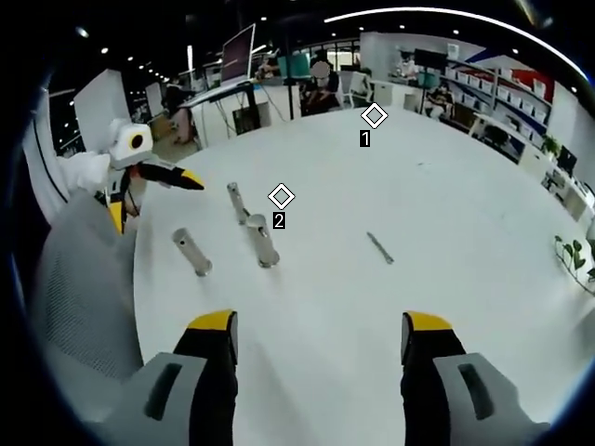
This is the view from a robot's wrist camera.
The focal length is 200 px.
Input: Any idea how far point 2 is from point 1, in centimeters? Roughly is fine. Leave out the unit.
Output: 62
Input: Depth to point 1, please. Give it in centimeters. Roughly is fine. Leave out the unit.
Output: 68
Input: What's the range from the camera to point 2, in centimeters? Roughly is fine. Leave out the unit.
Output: 31
